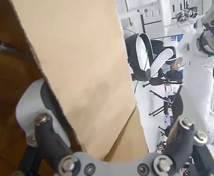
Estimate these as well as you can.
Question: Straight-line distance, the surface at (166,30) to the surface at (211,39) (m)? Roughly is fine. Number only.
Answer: 1.3

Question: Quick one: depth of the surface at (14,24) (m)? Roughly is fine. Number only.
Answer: 0.2

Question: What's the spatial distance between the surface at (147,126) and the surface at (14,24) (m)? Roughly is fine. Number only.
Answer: 3.2

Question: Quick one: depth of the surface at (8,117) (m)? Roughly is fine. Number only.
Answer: 0.2

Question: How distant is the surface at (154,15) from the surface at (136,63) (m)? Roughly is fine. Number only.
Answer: 1.6

